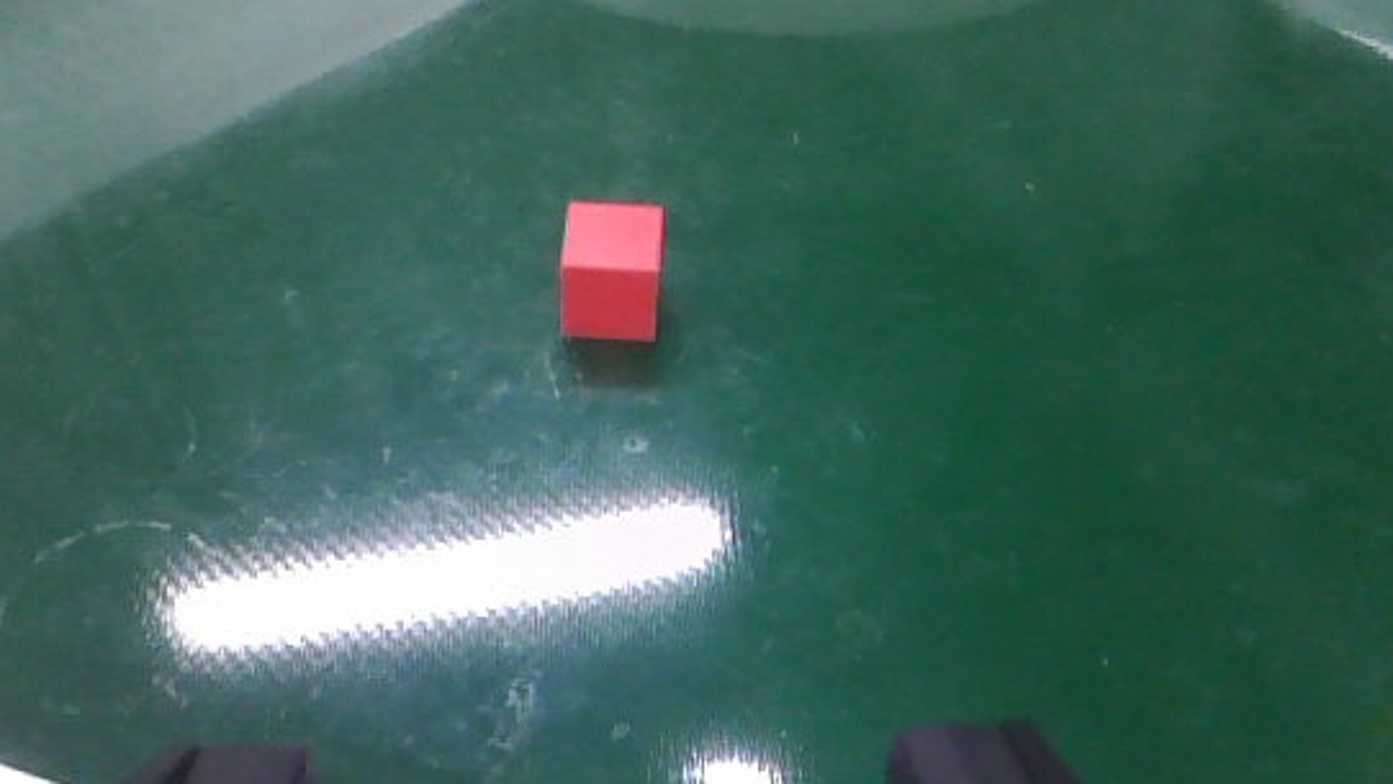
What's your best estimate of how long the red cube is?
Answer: About 5.0cm.
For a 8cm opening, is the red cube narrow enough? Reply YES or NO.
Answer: YES.
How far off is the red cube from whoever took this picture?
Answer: About 43.8cm.
